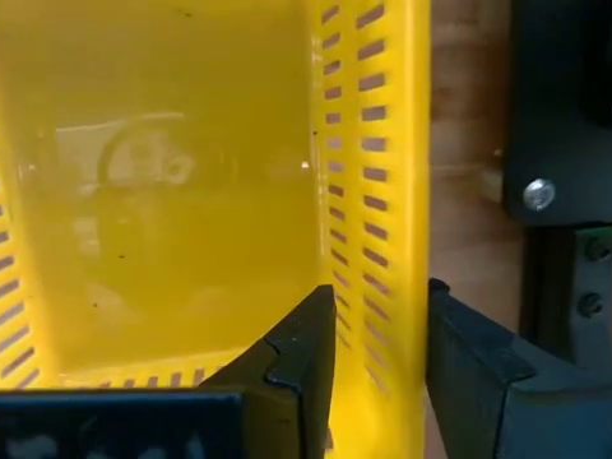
I'd like the distance from the camera to the point at (334, 171). Tell me briefly.
Answer: Depth: 128mm.
distance from camera to the point at (519, 247)? Tell me briefly.
Answer: The depth is 160mm.
How far does the camera sit from the point at (180, 106)? Tell me briefly.
Answer: Somewhere near 131mm.
So how far away from us is the point at (553, 360) in this picture? Tell me briefly.
Answer: Roughly 63mm.
